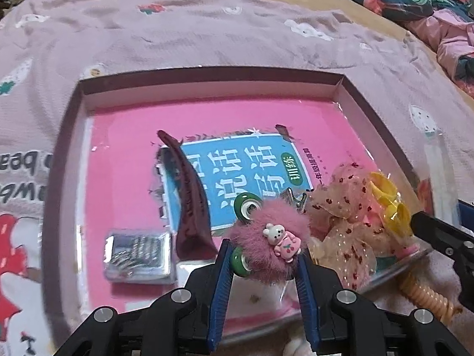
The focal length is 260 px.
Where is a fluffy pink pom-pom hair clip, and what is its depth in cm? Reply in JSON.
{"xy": [268, 235], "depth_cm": 10.4}
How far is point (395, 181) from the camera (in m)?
0.245
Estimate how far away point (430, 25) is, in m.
0.693
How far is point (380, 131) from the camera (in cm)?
25.8
